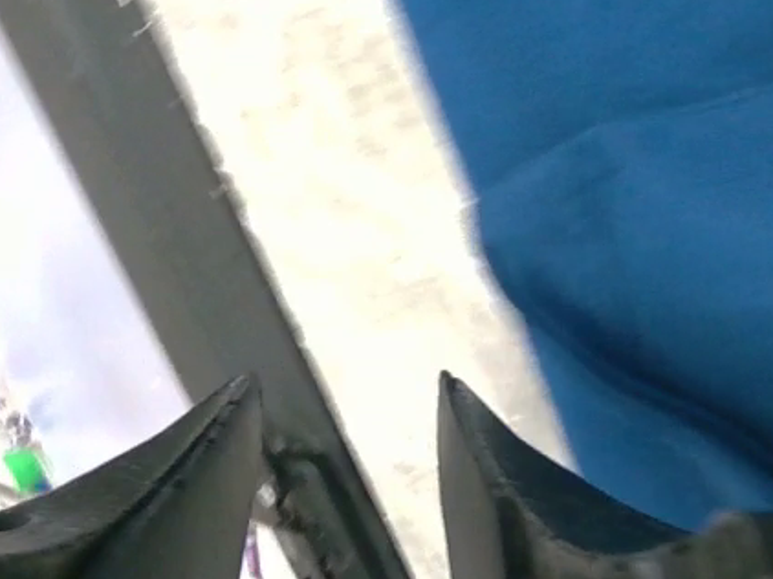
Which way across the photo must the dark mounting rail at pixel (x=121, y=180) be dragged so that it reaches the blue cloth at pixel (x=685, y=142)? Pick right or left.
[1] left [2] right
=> [2]
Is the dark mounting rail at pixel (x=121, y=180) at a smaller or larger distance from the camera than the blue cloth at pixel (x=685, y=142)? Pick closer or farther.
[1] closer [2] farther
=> [2]
